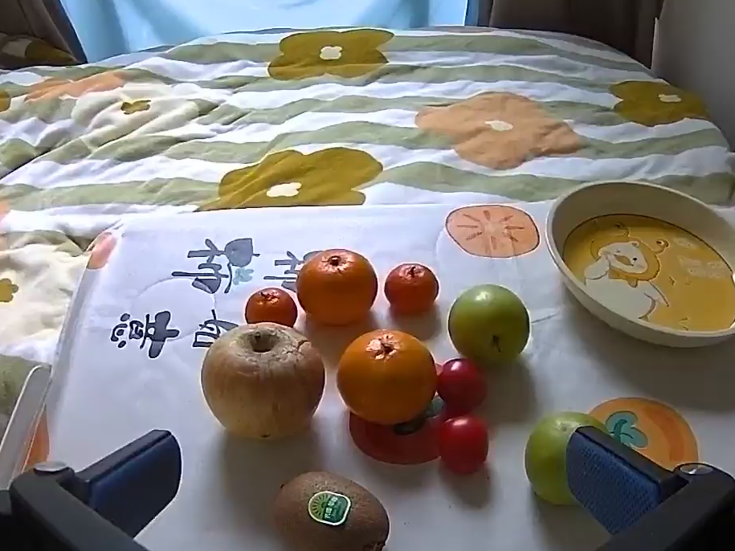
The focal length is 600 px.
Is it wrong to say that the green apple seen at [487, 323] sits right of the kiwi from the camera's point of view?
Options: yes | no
no
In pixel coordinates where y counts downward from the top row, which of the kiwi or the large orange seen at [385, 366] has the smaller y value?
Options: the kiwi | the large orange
the large orange
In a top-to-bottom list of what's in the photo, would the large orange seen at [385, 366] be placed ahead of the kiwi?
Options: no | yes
yes
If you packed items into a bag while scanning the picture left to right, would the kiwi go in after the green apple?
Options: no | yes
no
